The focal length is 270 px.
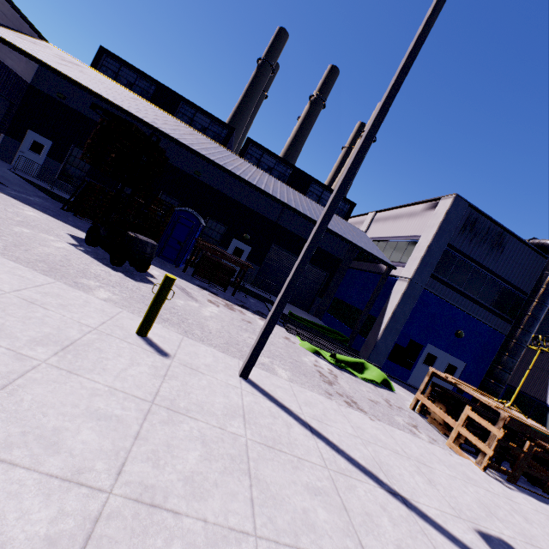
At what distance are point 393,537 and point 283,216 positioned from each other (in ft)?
61.6

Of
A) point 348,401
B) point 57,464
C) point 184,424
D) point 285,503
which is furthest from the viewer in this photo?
point 348,401

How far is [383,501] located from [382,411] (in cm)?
488

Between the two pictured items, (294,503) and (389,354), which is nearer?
(294,503)

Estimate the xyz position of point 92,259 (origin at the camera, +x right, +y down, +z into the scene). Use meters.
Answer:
(-5.50, -0.45, 8.28)

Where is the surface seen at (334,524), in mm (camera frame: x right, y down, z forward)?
(651, 2729, 2996)

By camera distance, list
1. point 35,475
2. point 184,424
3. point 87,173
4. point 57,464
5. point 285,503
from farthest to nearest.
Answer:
point 87,173
point 184,424
point 285,503
point 57,464
point 35,475

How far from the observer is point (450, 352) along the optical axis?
614 inches

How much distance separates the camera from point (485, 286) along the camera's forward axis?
15.6 meters

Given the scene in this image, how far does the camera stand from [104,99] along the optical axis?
12.4 metres

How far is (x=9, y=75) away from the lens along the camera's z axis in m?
15.6

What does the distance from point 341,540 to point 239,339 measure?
5.55 m

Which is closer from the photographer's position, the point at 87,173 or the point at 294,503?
the point at 294,503

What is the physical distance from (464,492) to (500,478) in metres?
3.27

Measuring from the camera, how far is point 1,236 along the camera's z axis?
6.46 metres

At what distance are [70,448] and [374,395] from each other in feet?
30.5

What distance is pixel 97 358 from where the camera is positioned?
3.67m

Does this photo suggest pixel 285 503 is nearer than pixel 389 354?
Yes

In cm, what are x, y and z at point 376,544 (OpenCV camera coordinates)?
(112, 298, 303)

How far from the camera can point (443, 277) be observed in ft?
49.6

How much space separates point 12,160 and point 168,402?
22.2 meters

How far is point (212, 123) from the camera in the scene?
71.7 ft

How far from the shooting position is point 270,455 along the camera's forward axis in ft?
11.7
